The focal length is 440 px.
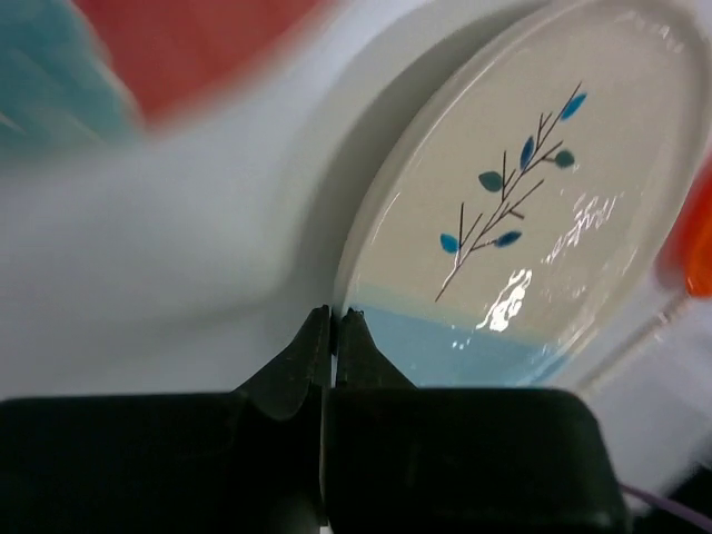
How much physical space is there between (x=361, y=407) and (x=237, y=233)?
0.121 metres

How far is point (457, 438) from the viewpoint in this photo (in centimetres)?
3.2

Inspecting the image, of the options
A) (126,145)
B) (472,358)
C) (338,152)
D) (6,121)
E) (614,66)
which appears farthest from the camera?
(472,358)

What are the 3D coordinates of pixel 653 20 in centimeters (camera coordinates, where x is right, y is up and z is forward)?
(11.2, 9.5, 16.6)

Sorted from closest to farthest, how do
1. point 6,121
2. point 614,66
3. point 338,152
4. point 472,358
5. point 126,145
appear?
point 6,121 → point 126,145 → point 338,152 → point 614,66 → point 472,358

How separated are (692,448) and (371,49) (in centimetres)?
66.6

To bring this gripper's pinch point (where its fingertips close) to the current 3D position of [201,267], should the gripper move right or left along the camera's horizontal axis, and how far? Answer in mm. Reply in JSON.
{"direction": "left", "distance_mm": 46}

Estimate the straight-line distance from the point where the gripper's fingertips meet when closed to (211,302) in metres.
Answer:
0.046

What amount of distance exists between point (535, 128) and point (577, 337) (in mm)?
152

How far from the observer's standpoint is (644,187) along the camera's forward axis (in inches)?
8.72

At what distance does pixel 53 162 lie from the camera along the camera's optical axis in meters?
0.112

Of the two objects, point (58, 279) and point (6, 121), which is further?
point (58, 279)

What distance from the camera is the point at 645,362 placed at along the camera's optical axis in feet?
1.140

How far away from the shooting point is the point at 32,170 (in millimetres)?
111

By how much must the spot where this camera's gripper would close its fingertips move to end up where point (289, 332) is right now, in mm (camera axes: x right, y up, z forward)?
(-22, -7, 26)

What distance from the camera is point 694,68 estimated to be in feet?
0.627

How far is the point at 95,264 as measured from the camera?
13.0cm

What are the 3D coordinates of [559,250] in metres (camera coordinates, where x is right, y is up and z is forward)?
(0.099, 0.008, 0.215)

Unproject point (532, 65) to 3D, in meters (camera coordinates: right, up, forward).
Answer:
(0.060, 0.071, 0.151)

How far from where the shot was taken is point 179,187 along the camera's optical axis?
0.424 feet

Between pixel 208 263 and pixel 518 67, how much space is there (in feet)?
0.412

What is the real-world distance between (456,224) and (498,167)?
27mm

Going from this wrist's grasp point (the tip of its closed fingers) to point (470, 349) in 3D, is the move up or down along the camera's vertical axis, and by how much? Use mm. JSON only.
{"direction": "down", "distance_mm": 23}

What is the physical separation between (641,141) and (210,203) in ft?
0.632

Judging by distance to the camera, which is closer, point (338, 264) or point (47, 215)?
point (47, 215)

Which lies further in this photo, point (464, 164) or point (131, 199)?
point (464, 164)

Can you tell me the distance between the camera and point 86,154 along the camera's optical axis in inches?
4.51
